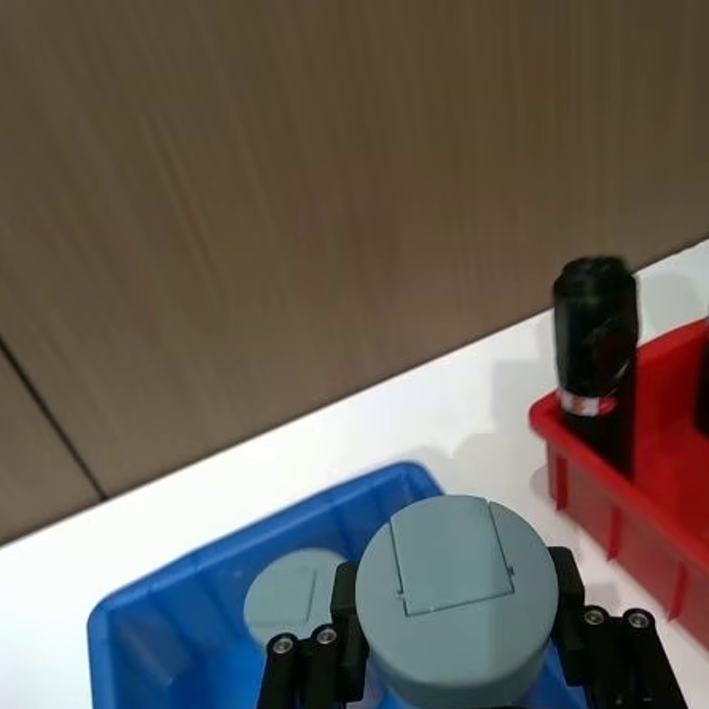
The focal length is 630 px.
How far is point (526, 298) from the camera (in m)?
0.572
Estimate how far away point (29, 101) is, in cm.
33.4
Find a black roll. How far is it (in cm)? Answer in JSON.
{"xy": [595, 287], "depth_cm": 29.7}
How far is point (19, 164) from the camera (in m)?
0.345
